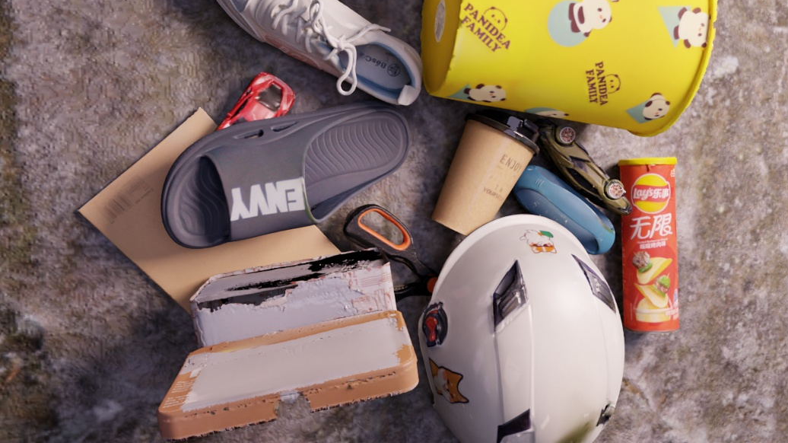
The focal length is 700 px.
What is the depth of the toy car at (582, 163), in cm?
82.7
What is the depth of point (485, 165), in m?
0.737
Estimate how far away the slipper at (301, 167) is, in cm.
68.6
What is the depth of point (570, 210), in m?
0.791
